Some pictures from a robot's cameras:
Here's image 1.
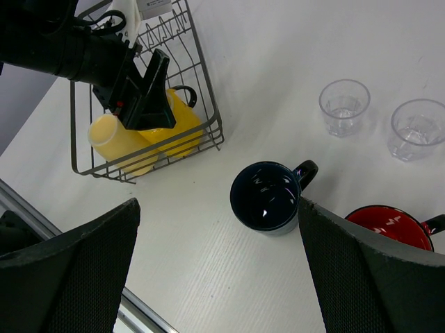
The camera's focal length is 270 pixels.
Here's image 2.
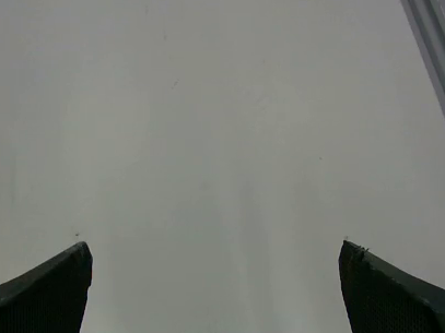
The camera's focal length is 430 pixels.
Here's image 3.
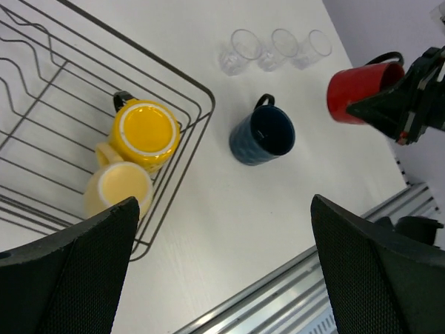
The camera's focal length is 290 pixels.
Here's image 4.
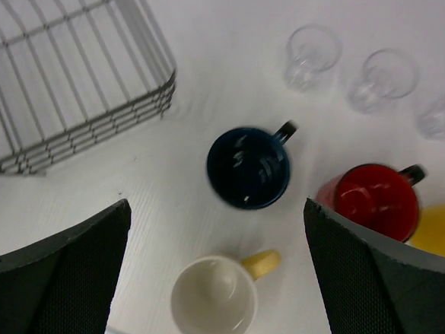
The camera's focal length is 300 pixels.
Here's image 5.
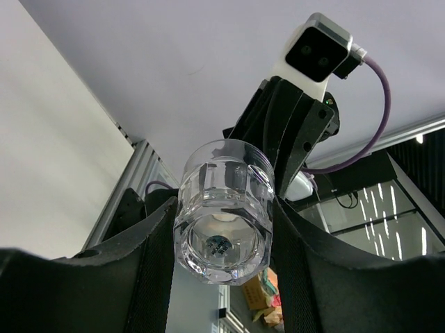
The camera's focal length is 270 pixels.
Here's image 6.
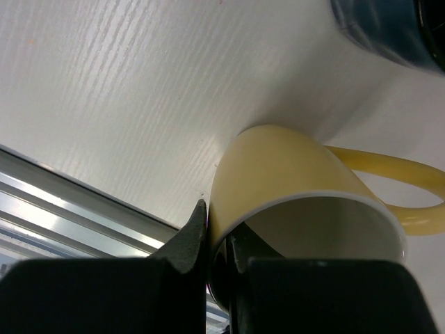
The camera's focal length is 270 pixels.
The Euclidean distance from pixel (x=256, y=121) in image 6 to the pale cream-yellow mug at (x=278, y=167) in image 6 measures 8.0 centimetres.
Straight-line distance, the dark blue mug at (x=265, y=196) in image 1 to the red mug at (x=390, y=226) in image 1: 16.3 centimetres.
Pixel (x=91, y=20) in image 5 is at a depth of 61.5 centimetres.
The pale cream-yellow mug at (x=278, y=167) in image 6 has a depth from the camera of 11.3 centimetres.
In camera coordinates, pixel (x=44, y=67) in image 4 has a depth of 42.1 centimetres.
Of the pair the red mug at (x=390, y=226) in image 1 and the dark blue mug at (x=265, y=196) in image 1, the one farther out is the dark blue mug.
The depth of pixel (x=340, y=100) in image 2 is 48.1 centimetres.
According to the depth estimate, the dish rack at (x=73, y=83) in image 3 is 44.0 centimetres from the camera.
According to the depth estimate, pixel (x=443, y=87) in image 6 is 17.5 centimetres from the camera.
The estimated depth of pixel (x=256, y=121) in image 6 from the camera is 18.7 centimetres.
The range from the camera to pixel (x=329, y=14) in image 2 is 53.0 centimetres.
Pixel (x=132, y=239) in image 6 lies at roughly 24.0 centimetres from the camera.
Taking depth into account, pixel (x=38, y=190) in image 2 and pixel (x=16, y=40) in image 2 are 21.5 centimetres apart.
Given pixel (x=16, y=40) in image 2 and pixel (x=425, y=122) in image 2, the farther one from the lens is pixel (x=16, y=40) in image 2.
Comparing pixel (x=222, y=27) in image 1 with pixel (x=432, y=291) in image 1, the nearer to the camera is pixel (x=432, y=291) in image 1.
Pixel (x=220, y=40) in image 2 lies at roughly 52.4 centimetres from the camera.
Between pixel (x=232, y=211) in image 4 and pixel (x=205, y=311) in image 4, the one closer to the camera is pixel (x=205, y=311) in image 4.
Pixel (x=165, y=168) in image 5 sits 85.4 centimetres from the camera.
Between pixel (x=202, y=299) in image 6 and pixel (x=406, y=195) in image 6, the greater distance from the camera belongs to pixel (x=406, y=195) in image 6.
